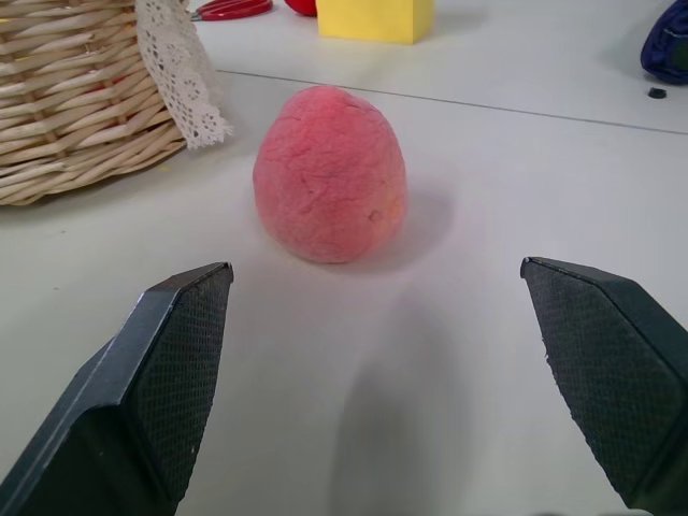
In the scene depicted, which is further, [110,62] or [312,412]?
[110,62]

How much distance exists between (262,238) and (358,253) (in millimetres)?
50

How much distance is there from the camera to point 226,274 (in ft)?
0.328

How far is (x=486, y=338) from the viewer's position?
0.147 m

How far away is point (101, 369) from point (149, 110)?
0.678 feet

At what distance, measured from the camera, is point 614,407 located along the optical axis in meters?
0.069

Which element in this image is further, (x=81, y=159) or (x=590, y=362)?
(x=81, y=159)

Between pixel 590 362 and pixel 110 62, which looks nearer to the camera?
pixel 590 362

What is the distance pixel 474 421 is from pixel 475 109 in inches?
8.70

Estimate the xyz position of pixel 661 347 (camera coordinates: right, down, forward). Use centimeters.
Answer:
(4.7, 1.3, 6.1)

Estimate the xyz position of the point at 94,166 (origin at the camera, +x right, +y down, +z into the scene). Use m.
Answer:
(-0.130, -0.049, 0.223)

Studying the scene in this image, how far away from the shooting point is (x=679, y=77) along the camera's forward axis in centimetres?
27.8

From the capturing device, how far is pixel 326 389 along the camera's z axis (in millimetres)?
137

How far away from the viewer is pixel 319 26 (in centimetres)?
42.1

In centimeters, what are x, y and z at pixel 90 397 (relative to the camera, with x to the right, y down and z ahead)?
(-3.4, 1.9, 5.7)

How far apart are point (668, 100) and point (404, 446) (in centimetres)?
29.6

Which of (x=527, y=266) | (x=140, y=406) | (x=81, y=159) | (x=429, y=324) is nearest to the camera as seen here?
(x=140, y=406)

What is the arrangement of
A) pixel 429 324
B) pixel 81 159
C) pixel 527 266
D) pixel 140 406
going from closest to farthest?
pixel 140 406 → pixel 527 266 → pixel 429 324 → pixel 81 159

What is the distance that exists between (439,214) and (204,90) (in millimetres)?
157

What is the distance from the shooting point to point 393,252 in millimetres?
182

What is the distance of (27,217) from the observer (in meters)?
0.229

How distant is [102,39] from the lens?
20.3 centimetres

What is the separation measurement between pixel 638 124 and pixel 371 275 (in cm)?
20.7
